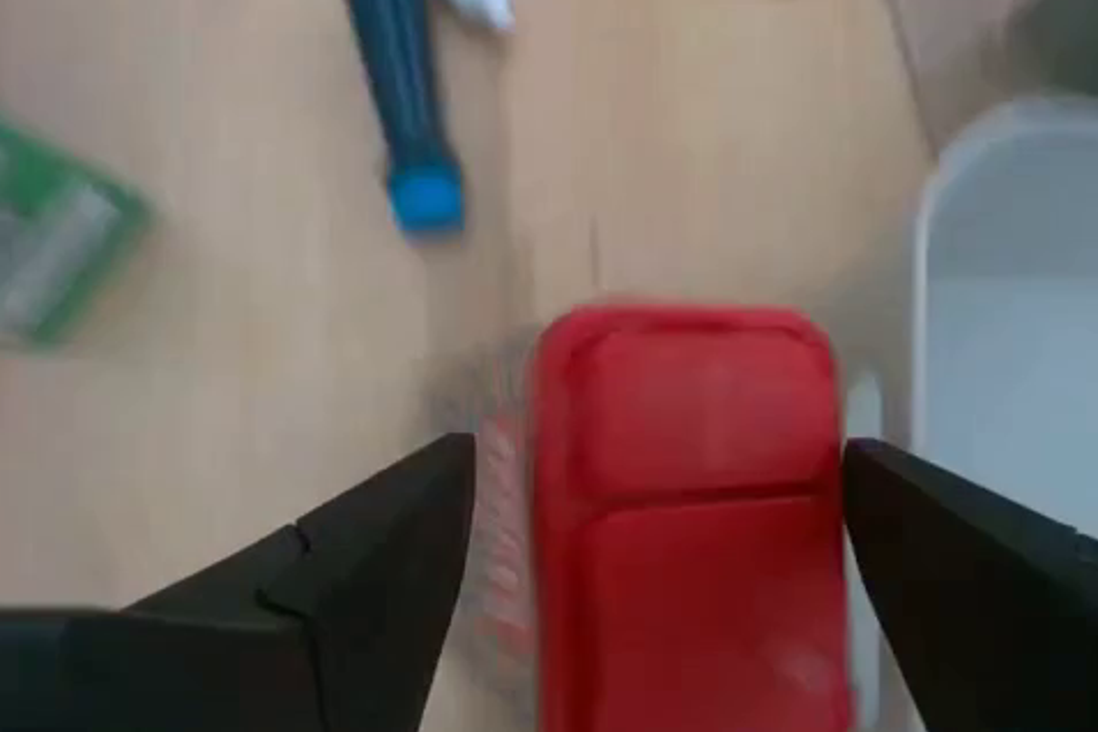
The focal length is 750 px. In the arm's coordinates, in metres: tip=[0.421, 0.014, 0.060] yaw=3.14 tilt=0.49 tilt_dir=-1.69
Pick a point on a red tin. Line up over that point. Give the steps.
Red tin: at (682, 521)
Where the gripper would land: (674, 462)
Error right in the picture ≈ -0.001 m
Error up in the picture ≈ -0.007 m
Picture right, in the arm's axes = (cos(yaw), sin(yaw)) = (cos(3.14), sin(3.14)) = (-1.000, 0.002)
Picture up, in the arm's axes = (-sin(yaw), cos(yaw)) = (-0.002, -1.000)
Move = error right * picture right + error up * picture up = -0.001 * (-1.000, 0.002) + (-0.007) * (-0.002, -1.000) = (0.001, 0.007) m
New position = tip + move = (0.421, 0.014) + (0.001, 0.007) = (0.422, 0.021) m
Length of the move = sqrt(0.001^2 + 0.007^2) = 0.007 m
Lined up to begin with (within 0.02 m)? 0.007 < 0.02, so yes
